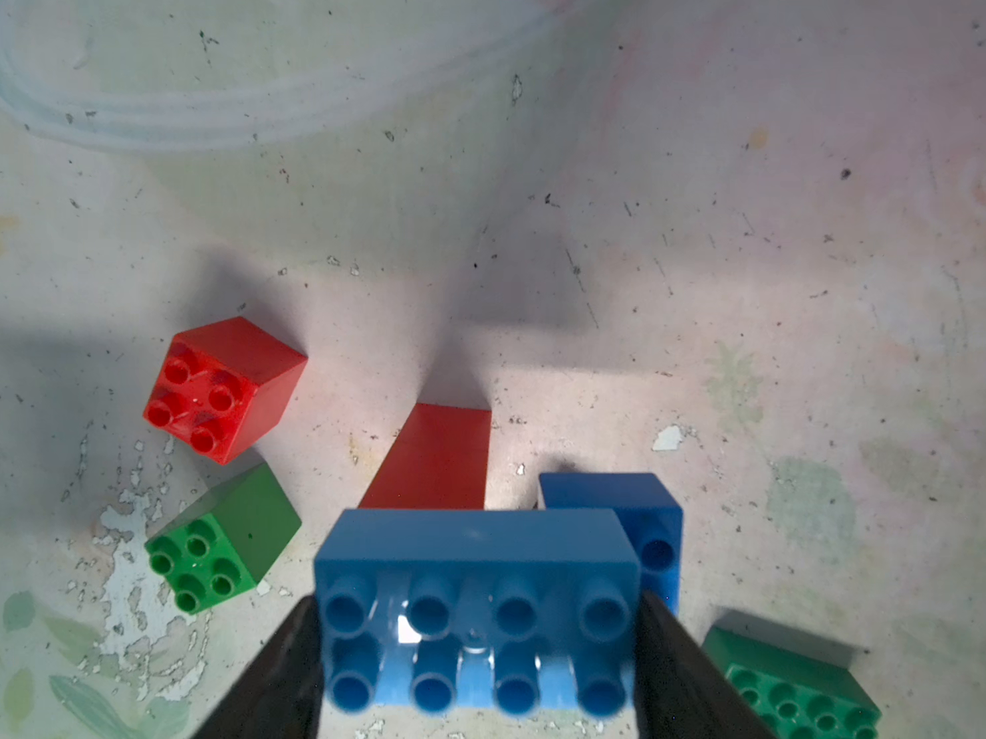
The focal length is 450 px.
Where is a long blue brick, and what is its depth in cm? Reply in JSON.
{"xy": [481, 610], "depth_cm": 7.9}
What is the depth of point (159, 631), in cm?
22.9
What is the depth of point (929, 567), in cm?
18.6
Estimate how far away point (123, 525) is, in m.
0.219
